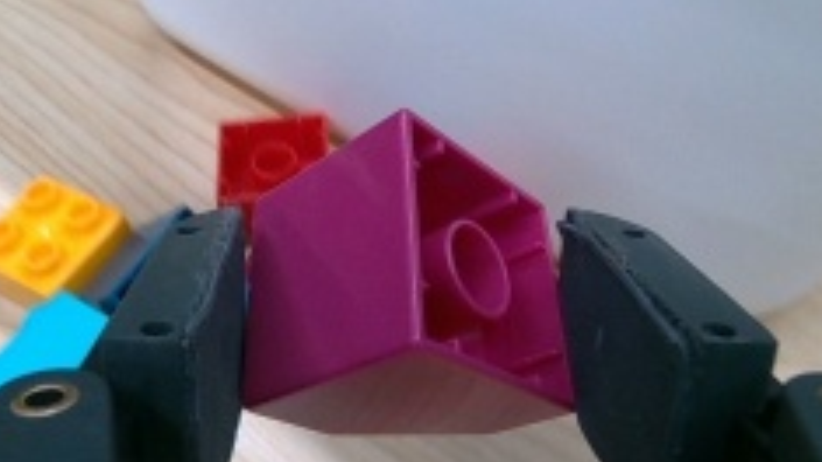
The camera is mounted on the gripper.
In the real world, how wide is the yellow-orange block @ (47, 236)?
A: 20.7 cm B: 3.1 cm C: 11.0 cm D: 5.8 cm

B

How far into the scene is the yellow-orange block @ (47, 236), counting from the camera?
A: 38.5 cm B: 20.6 cm

B

Distance of the red block @ (274, 152) from the lens?
A: 34.8 cm B: 21.8 cm C: 13.6 cm D: 55.6 cm

B

What's the length of the vector from the light blue block @ (36, 344) to the red block @ (274, 152)?
A: 14.0 cm B: 8.4 cm

B

What's the camera's distance to the light blue block @ (36, 344)?
A: 17.1 cm B: 26.7 cm

A

